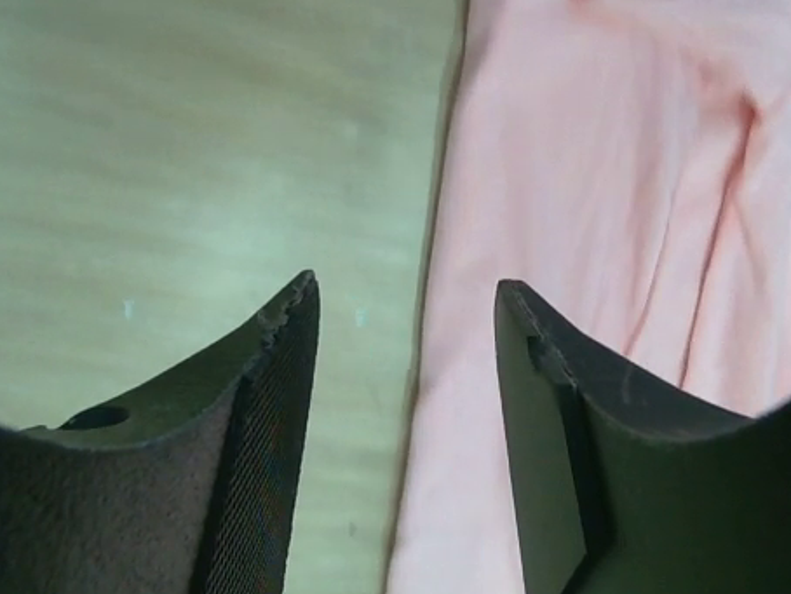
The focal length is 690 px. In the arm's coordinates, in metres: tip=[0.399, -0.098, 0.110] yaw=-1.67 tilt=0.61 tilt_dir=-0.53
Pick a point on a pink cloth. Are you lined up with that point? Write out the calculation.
Pink cloth: pixel (725, 35)
Going straight down, the gripper lands at: (334, 173)
Offset right in the image ≈ 0.150 m
Offset up in the image ≈ 0.045 m
Image right, in the arm's axes = (cos(yaw), sin(yaw)) = (cos(-1.67), sin(-1.67)) = (-0.099, -0.995)
Image up, in the arm's axes = (-sin(yaw), cos(yaw)) = (0.995, -0.099)
Move = offset right × image right + offset up × image up = 0.150 × (-0.099, -0.995) + 0.045 × (0.995, -0.099) = (0.030, -0.154) m
New position = tip + move = (0.399, -0.098) + (0.030, -0.154) = (0.429, -0.252) m
Length of the move = √(0.030² + (-0.154)²) = 0.157 m
Lined up (within 0.02 m)? 0.157 ≥ 0.02, so no
